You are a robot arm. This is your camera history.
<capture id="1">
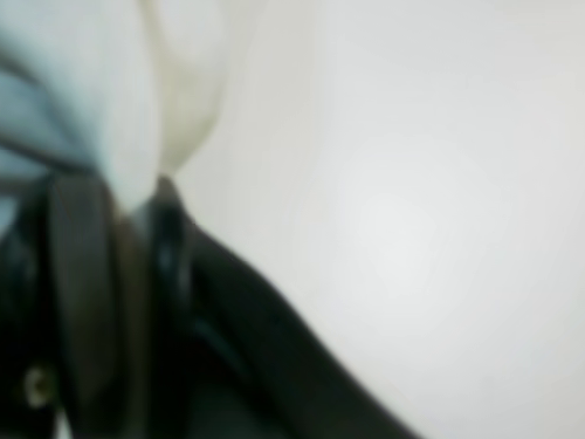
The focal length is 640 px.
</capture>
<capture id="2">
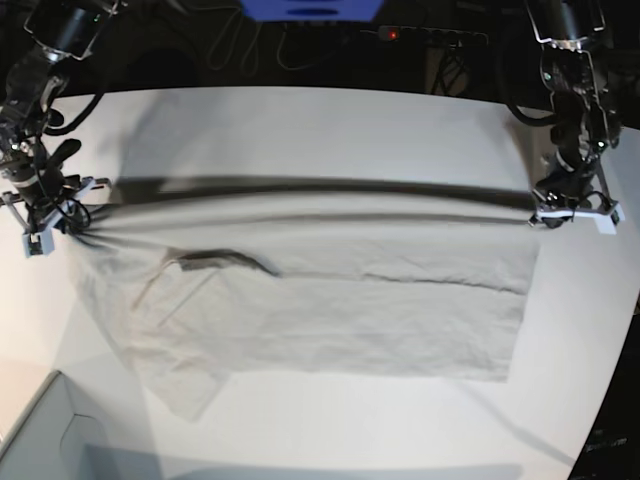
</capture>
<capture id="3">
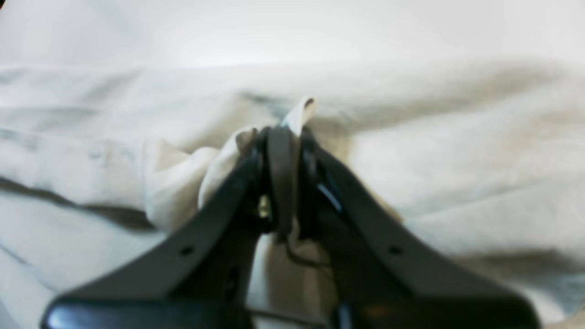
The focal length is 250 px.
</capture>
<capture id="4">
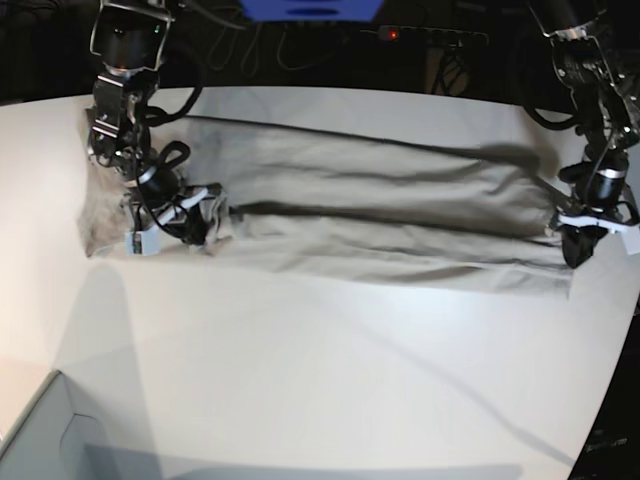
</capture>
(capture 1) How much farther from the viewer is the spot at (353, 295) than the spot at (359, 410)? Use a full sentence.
Subtracting the depth of the spot at (359, 410) from that of the spot at (353, 295) gives 5.1 inches.
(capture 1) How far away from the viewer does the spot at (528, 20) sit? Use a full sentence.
Relative to the camera, the spot at (528, 20) sits at a depth of 9.3 inches.
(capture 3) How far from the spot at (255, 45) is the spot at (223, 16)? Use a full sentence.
As the crow flies, the spot at (223, 16) to the spot at (255, 45) is 1.6 inches.
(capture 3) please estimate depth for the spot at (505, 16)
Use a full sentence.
In camera coordinates, the spot at (505, 16) has a depth of 4.2 inches.
